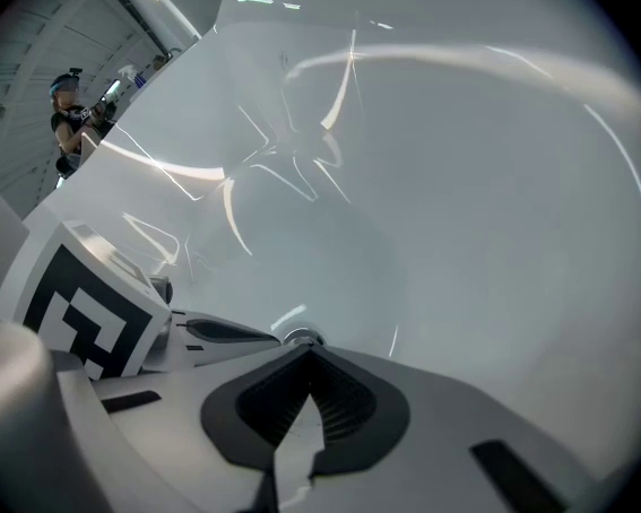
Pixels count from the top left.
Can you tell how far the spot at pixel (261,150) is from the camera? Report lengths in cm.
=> 49.0 cm
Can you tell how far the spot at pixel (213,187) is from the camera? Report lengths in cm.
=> 55.5 cm
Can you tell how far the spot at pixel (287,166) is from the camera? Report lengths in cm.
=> 36.7 cm
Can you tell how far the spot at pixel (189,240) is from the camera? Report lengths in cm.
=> 44.0 cm
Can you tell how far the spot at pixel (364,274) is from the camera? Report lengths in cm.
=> 19.4 cm
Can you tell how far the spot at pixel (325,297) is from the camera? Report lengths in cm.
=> 21.4 cm
